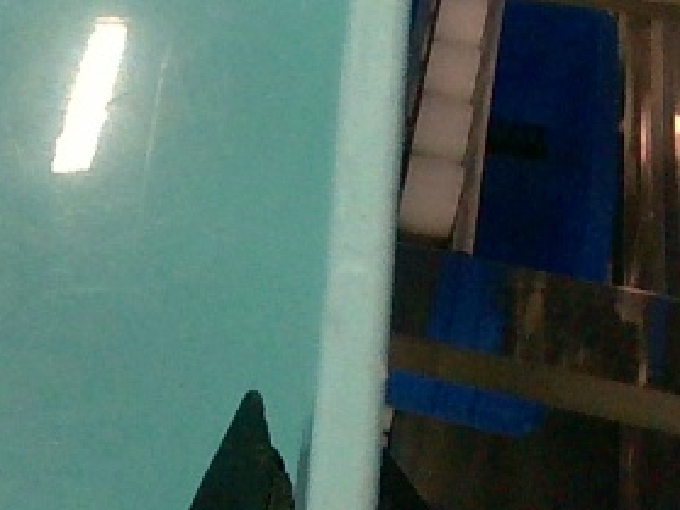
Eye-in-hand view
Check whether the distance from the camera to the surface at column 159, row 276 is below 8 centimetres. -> nope
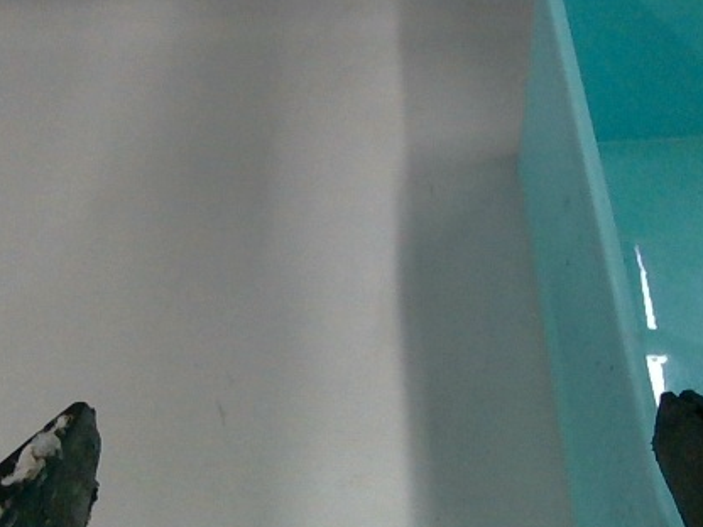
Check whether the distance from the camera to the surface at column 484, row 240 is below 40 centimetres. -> yep
